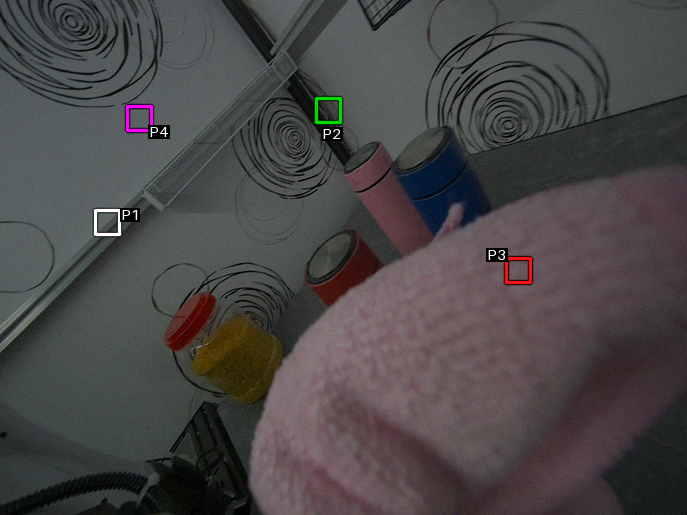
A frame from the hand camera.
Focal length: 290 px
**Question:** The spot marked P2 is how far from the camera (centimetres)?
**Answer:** 83.6 cm.

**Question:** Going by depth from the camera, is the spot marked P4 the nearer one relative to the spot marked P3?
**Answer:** Nope.

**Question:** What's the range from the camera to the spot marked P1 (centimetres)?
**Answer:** 54.5 cm.

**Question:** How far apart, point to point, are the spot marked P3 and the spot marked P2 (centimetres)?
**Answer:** 88.8 cm.

